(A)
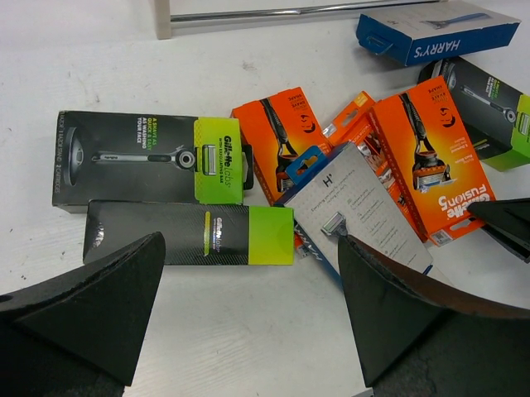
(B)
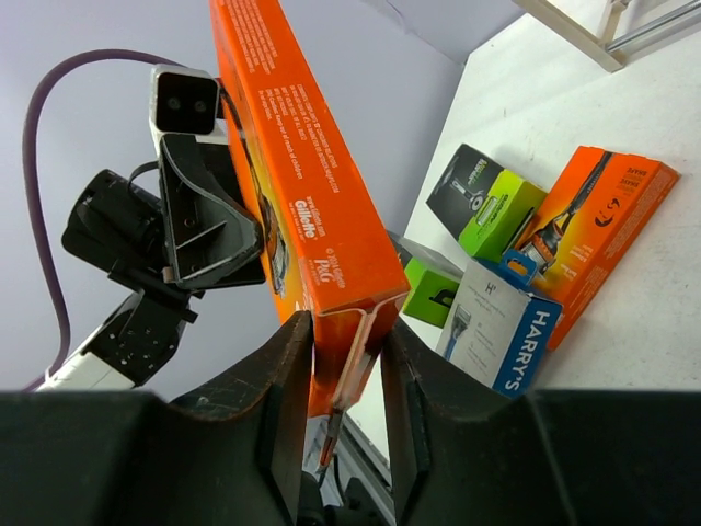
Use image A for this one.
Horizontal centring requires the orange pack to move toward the left.
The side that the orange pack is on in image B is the right.
